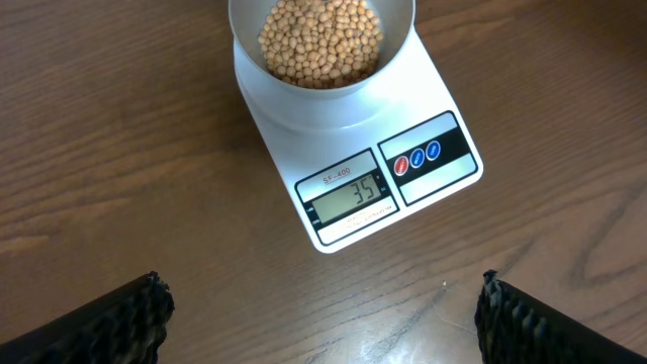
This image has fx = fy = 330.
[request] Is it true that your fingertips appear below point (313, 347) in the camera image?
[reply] No
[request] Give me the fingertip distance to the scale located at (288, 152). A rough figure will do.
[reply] 0.17 m
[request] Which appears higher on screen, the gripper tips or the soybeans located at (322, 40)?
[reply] The soybeans located at (322, 40)
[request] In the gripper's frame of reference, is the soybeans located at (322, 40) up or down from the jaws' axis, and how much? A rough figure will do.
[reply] 0.06 m up
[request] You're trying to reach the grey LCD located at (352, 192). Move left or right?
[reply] Right
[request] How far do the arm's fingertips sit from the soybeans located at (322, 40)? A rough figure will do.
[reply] 0.19 m
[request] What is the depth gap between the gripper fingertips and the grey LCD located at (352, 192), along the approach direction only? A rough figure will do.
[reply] 0.16 m
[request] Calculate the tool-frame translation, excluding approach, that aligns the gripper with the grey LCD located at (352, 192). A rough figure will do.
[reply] 0.02 m right and 0.05 m down
